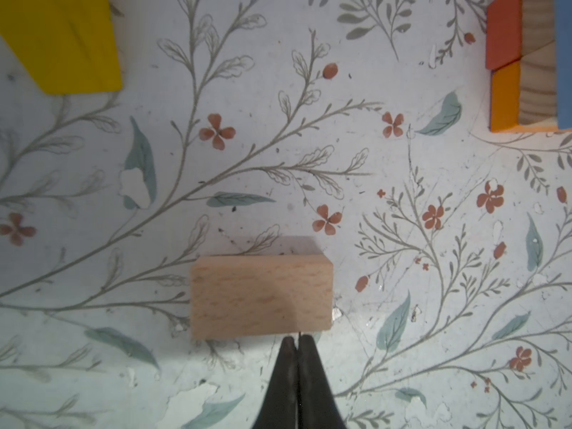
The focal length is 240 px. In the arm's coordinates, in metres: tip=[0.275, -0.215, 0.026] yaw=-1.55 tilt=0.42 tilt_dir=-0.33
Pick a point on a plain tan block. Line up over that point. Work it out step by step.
Plain tan block: at (254, 295)
Spot straight below the gripper: (294, 335)
Gap right in the picture ≈ -0.017 m
Gap up in the picture ≈ 0.018 m
Picture right, in the arm's axes = (cos(yaw), sin(yaw)) = (cos(-1.55), sin(-1.55)) = (0.021, -1.000)
Picture up, in the arm's axes = (-sin(yaw), cos(yaw)) = (1.000, 0.021)
Move = gap right × picture right + gap up × picture up = -0.017 × (0.021, -1.000) + 0.018 × (1.000, 0.021) = (0.018, 0.017) m
Target = tip + move = (0.275, -0.215) + (0.018, 0.017) = (0.293, -0.198) m
Distance to move = √(0.018² + 0.017²) = 0.025 m
Lined up to begin with (within 0.02 m)? 0.025 ≥ 0.02, so no
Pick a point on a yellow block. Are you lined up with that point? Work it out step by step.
Yellow block: at (59, 36)
Spot straight below the gripper: (294, 335)
Gap right in the picture ≈ -0.080 m
Gap up in the picture ≈ 0.109 m
Picture right, in the arm's axes = (cos(yaw), sin(yaw)) = (cos(-1.55), sin(-1.55)) = (0.021, -1.000)
Picture up, in the arm's axes = (-sin(yaw), cos(yaw)) = (1.000, 0.021)
Move = gap right × picture right + gap up × picture up = -0.080 × (0.021, -1.000) + 0.109 × (1.000, 0.021) = (0.107, 0.082) m
Target = tip + move = (0.275, -0.215) + (0.107, 0.082) = (0.382, -0.133) m
Distance to move = √(0.107² + 0.082²) = 0.135 m
Lined up (within 0.02 m)? 0.135 ≥ 0.02, so no
